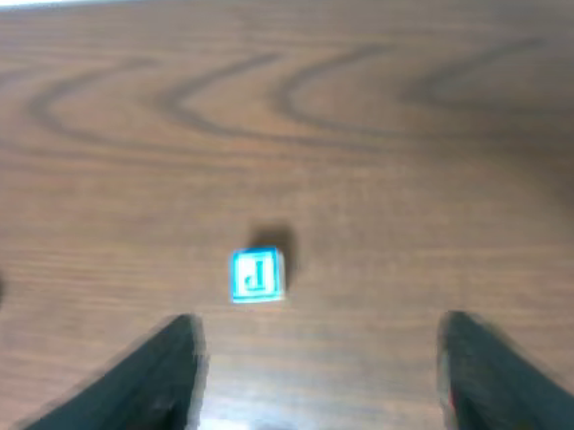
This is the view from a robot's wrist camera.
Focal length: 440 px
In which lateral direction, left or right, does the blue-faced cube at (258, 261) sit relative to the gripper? I'm going with left.
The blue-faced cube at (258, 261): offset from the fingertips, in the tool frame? Go 1.5in to the left, 3.5in down and 6.4in forward.
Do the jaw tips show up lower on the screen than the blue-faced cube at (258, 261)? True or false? True.
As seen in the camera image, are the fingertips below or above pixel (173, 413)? In the camera image, the fingertips are above pixel (173, 413).
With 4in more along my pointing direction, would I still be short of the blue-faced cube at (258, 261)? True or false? true
